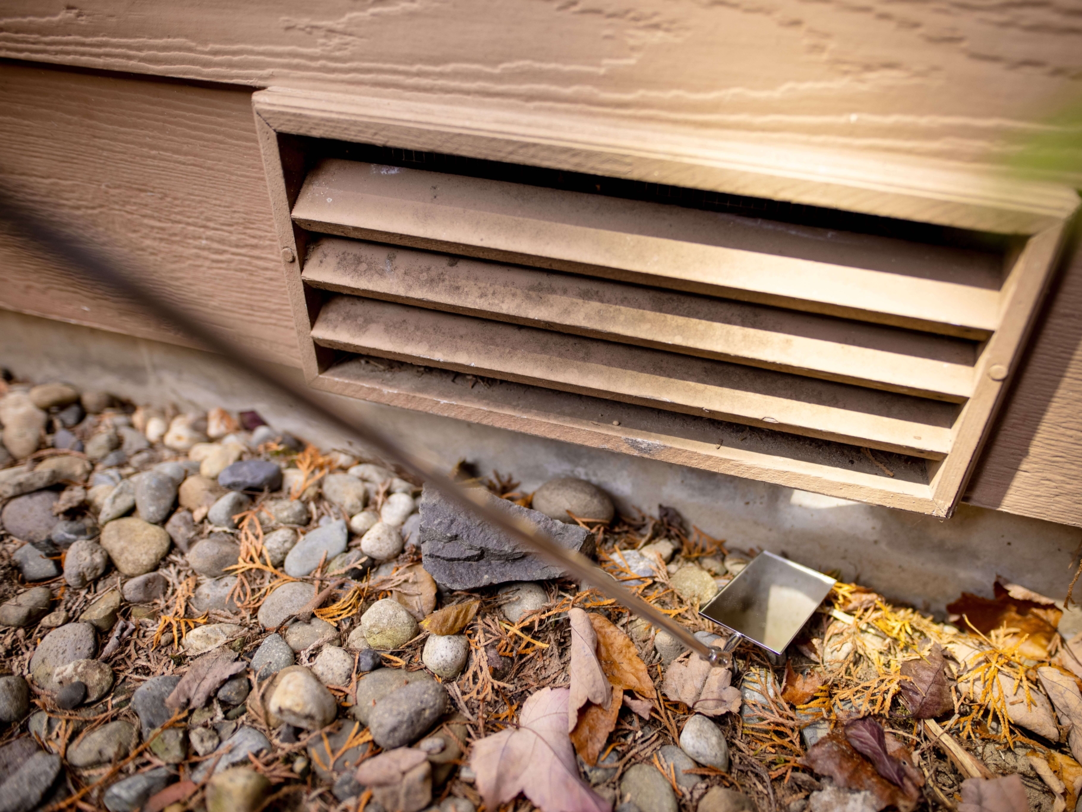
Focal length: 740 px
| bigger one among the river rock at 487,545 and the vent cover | The vent cover. |
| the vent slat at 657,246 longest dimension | 0.339 m. |
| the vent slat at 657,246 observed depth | 0.355 m. |
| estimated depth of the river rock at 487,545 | 0.426 m. |
